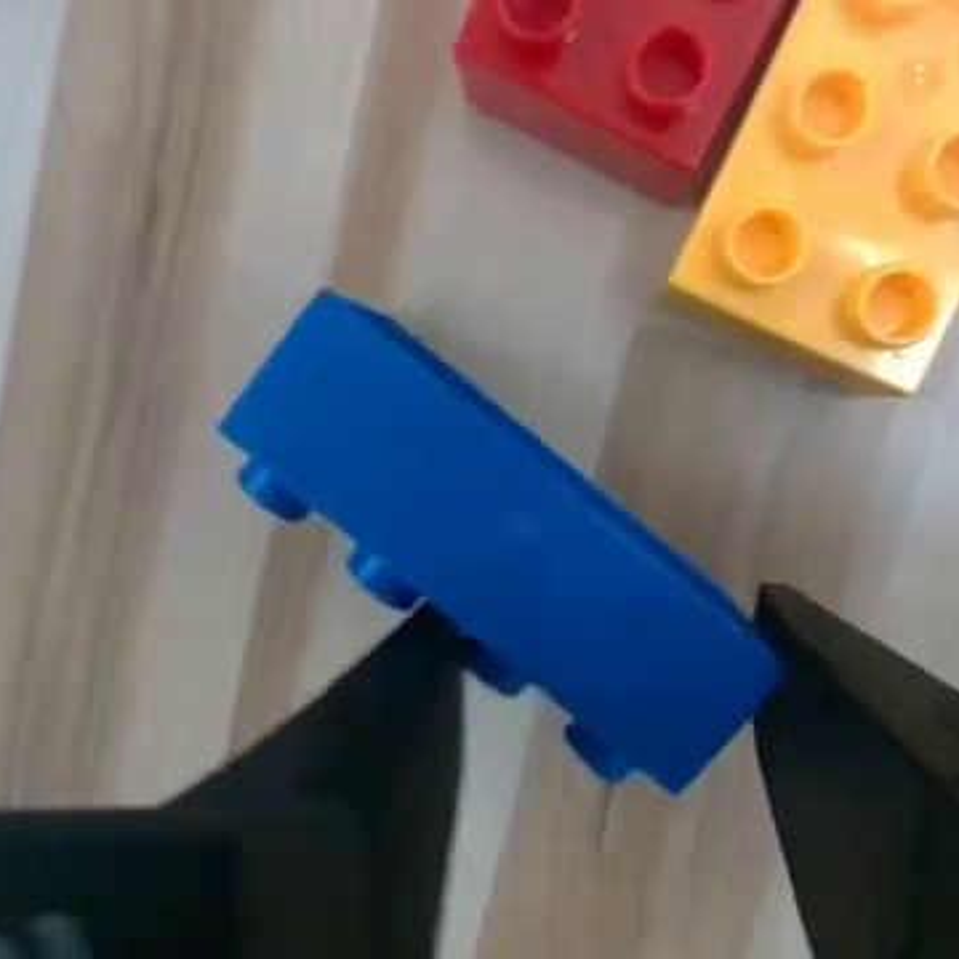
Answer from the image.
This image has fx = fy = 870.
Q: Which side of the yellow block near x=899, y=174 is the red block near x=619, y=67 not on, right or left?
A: Right
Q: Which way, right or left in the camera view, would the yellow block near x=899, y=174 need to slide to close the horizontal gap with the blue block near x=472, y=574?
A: Left
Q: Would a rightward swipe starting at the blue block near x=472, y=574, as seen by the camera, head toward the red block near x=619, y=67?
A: Yes
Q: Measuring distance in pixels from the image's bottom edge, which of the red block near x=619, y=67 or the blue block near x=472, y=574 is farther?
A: The red block
